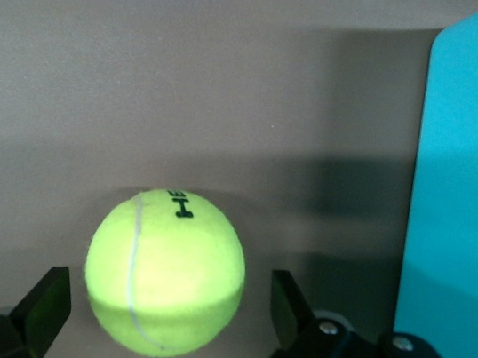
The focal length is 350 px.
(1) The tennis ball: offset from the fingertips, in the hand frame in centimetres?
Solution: left 0, up 3, back 4
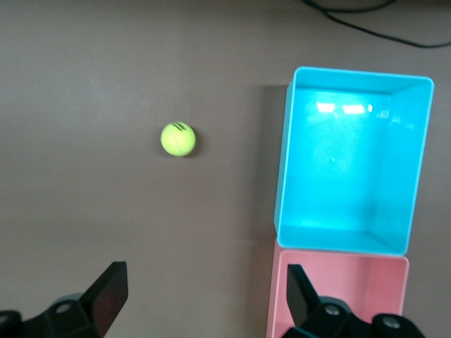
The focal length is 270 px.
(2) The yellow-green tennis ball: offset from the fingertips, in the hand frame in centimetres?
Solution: left 8, up 8, forward 37
